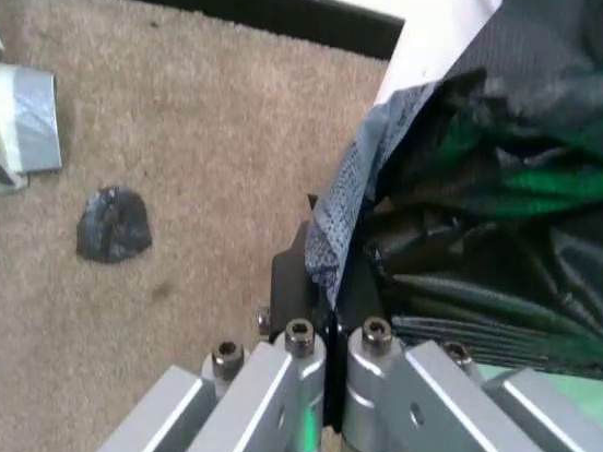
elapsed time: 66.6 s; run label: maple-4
1. Quick one: depth of the black scrap located at x=113, y=223 (m)?
0.328 m
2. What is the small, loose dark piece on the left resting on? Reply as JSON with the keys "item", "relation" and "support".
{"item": "small dark piece", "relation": "on", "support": "brown speckled surface"}
3. Looking at this photo, is pixel x=40, y=288 or pixel x=98, y=4 farther from where the picture was taken?
pixel x=98, y=4
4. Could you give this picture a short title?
Gripper Holding Crinkled Plastic
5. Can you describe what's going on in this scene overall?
A gripper with grey metal parts and dark fingertips is pinching the edge of a crinkled, dark plastic sheet or bag. Beneath it is a brown, speckled surface with a small dark scrap lying on it, and a silvery object sits at the left edge.
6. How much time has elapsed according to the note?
The elapsed time is 66.6 s.
